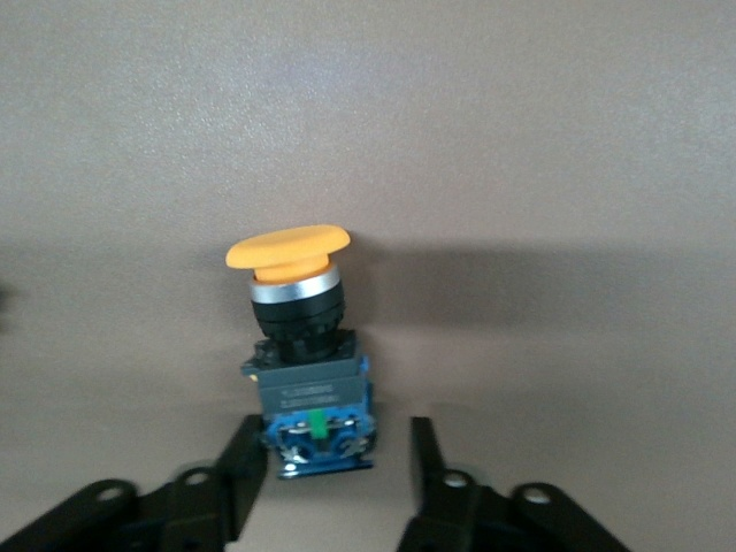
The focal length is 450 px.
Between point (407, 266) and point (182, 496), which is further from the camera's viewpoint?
point (407, 266)

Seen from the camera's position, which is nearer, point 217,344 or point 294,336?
point 294,336

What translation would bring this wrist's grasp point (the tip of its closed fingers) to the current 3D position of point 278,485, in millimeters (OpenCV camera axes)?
(-27, 25, 16)

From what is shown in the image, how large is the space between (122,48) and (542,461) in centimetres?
21.8

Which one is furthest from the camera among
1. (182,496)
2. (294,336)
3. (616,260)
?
(616,260)

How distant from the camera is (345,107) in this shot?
0.15 meters

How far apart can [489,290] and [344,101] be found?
0.280 feet

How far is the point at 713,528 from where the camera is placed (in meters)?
0.18

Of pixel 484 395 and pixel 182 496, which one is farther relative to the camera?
pixel 484 395

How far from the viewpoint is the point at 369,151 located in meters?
0.16

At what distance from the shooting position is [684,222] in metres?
0.16

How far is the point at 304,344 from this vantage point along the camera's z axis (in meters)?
0.14

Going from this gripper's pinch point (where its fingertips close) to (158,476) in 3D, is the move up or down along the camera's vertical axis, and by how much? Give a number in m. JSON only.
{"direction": "down", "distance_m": 0.021}

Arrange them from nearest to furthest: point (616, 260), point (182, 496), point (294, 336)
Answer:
point (182, 496) < point (294, 336) < point (616, 260)

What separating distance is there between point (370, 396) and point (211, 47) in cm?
13.3

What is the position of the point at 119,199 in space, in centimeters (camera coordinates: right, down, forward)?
(-9.1, -2.8, 15.9)

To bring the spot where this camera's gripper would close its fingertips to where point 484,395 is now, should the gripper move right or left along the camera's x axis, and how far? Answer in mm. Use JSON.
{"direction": "right", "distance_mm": 55}

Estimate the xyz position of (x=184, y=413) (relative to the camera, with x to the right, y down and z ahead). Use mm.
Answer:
(-73, 53, 174)

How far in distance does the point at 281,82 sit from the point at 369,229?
0.193 ft

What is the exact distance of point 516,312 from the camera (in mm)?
167

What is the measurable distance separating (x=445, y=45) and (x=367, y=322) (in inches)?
3.98

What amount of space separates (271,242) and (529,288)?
9.5cm

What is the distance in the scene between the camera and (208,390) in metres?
0.17

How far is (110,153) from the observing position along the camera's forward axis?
0.512ft

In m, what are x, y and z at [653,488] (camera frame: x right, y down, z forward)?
(0.116, 0.087, 0.181)

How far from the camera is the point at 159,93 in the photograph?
0.15 metres

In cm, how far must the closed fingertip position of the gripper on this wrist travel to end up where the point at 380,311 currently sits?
4.9
